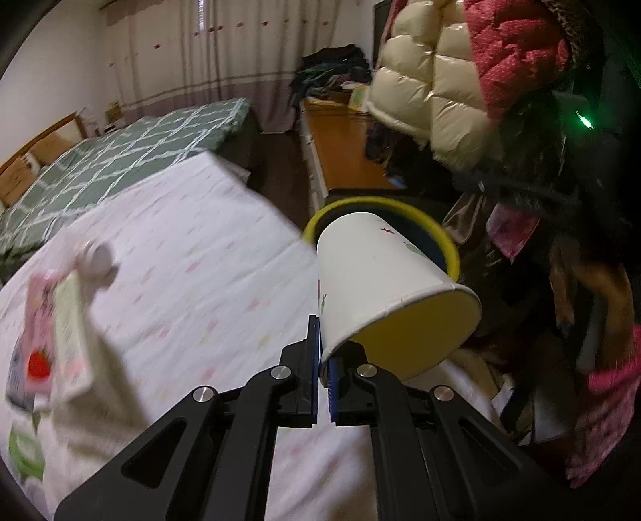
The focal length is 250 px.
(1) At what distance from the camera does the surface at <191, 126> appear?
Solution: ~117.2 centimeters
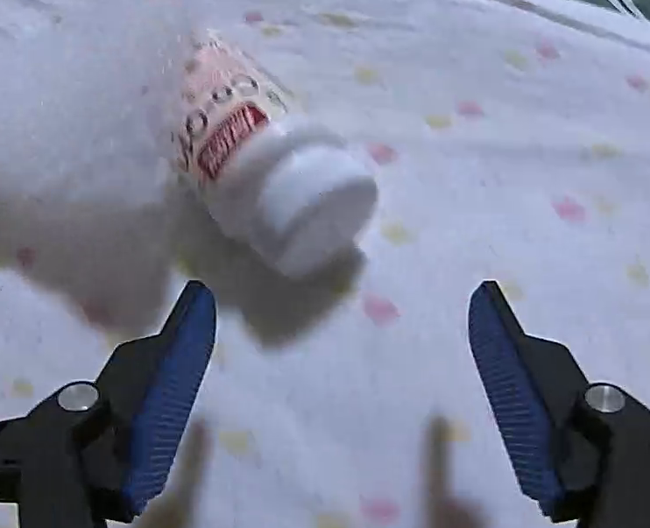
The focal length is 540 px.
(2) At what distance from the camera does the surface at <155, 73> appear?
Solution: ~14.3 centimeters
